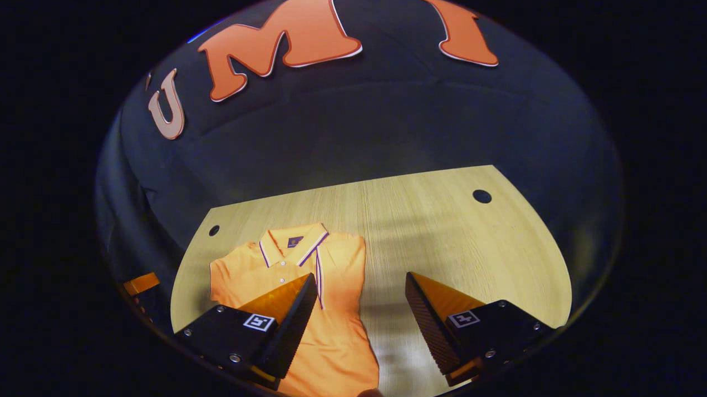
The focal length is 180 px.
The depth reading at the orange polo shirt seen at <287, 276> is 30.0cm.
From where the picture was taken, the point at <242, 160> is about 41.8cm away.
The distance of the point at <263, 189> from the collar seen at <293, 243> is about 25.9cm.
